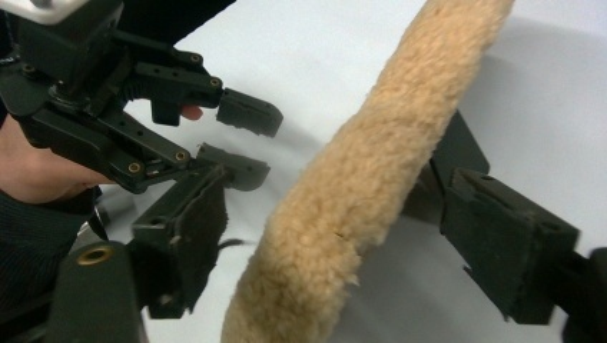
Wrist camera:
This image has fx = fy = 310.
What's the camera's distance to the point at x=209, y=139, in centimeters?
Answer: 30.7 centimeters
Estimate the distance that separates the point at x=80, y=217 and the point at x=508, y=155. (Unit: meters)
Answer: 0.308 meters
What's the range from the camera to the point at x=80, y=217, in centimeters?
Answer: 22.8 centimeters
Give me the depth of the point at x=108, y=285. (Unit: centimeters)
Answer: 5.4 centimeters
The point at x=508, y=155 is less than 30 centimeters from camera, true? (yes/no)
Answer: yes
